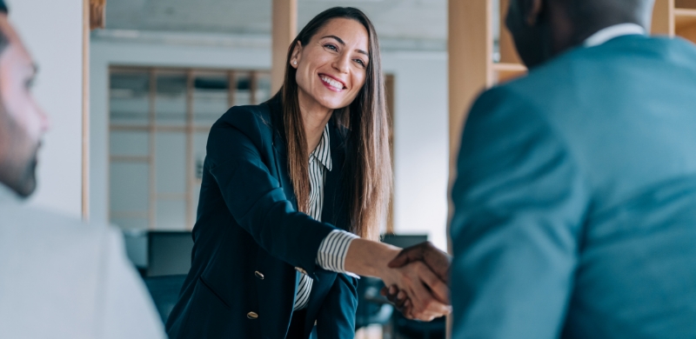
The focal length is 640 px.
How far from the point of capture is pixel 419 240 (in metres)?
5.47

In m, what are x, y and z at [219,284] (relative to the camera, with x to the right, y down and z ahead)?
(-0.31, 0.27, 1.53)

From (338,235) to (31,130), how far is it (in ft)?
1.97

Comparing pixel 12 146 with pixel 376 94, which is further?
pixel 376 94

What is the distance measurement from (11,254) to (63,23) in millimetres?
2346

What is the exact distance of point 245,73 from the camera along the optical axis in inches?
369

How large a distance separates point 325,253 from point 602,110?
0.63 meters

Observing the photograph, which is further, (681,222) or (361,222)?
(361,222)

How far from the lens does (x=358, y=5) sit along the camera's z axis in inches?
283

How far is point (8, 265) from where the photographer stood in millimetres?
536

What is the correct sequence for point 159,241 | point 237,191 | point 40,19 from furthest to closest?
point 159,241, point 40,19, point 237,191

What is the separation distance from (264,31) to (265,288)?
288 inches

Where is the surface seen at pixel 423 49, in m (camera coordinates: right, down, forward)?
(1.08, -1.71, 9.19)

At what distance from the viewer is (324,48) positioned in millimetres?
1765

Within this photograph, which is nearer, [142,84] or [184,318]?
[184,318]

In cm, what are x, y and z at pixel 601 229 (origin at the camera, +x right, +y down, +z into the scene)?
(25, 6, 63)

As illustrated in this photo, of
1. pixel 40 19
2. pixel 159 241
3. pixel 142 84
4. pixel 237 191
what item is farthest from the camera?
pixel 142 84

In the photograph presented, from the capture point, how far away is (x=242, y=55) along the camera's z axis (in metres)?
9.08

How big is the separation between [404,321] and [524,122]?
4.31 metres

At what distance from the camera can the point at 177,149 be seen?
944 centimetres

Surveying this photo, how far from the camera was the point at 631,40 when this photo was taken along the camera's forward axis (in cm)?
70

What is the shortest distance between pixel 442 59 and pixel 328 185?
8.26m

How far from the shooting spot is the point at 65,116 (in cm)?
264
